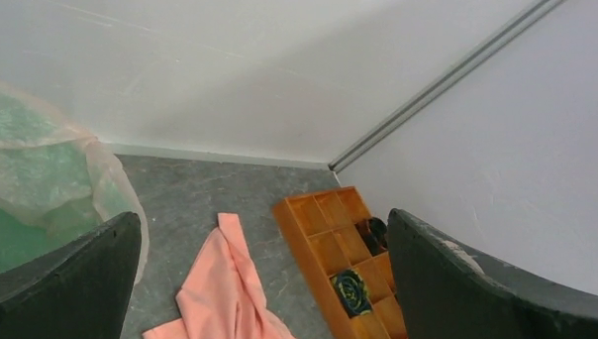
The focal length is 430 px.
Input: Along the camera's viewing axis, how much farther is the surface at <373, 58> than the surface at <201, 254>?
Output: Taking the surface at <201, 254> as the reference, the surface at <373, 58> is farther away by 4.4 inches.
Input: Along the camera's viewing axis, how much farther is the surface at <285, 195> than the surface at <419, 323>?
Output: Taking the surface at <419, 323> as the reference, the surface at <285, 195> is farther away by 31.8 inches.
Input: Along the camera's viewing axis, how much farther is the surface at <536, 255> than the surface at <175, 203>?
Output: Taking the surface at <175, 203> as the reference, the surface at <536, 255> is farther away by 4.5 inches.
Input: camera to the surface at <312, 268> distance pls
Output: The estimated depth of the surface at <312, 268> from the camera is 32.2 inches.
